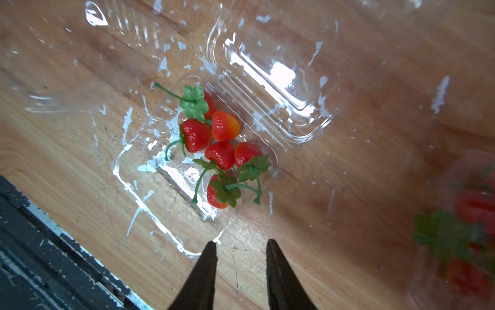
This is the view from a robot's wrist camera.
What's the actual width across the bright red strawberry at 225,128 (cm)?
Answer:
2.2cm.
